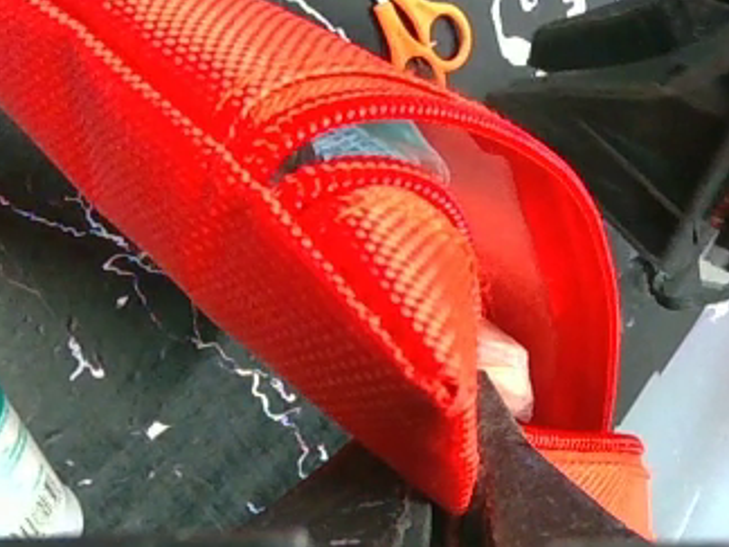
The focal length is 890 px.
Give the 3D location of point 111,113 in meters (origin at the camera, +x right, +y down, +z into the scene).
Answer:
(-0.031, -0.020, 0.113)

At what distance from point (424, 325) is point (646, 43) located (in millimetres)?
208

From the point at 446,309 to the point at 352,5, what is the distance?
0.226 meters

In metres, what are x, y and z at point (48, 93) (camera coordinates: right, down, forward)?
(-0.041, -0.024, 0.121)

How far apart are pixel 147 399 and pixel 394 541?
8.17 inches

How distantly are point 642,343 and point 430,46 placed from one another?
248mm

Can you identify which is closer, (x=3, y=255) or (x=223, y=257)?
(x=223, y=257)

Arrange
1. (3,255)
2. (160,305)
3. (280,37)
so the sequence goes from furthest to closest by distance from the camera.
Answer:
1. (160,305)
2. (3,255)
3. (280,37)

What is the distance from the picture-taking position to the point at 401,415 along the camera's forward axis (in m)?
0.093

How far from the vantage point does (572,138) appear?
274 millimetres

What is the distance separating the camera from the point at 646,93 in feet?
0.784

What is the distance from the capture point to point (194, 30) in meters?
0.114

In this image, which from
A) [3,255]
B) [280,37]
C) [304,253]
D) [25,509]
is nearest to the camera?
[304,253]

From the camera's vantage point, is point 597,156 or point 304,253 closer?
point 304,253

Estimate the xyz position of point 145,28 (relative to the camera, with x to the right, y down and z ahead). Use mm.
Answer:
(-27, -31, 113)

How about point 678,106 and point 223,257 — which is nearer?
point 223,257

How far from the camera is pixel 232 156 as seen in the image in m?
0.103

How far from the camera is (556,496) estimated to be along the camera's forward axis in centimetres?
8.7

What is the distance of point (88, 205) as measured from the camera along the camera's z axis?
24.8cm

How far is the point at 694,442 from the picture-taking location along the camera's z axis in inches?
22.61

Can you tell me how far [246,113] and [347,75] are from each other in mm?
17

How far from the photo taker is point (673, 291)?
0.502 m

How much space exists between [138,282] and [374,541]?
0.199 metres
